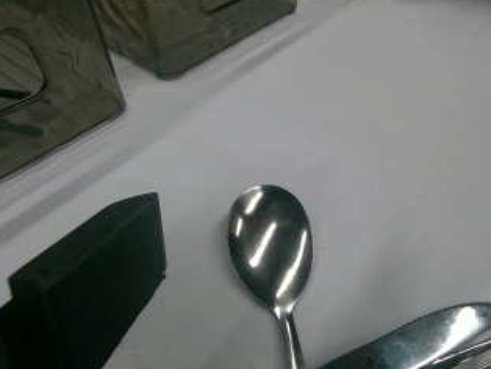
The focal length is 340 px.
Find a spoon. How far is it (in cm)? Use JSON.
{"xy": [271, 240], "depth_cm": 14.0}
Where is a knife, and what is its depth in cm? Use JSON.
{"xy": [422, 341], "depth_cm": 12.5}
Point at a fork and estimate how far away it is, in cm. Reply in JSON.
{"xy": [483, 346], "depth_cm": 12.7}
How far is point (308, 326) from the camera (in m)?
0.128
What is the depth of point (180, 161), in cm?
17.5
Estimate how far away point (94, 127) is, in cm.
18.3
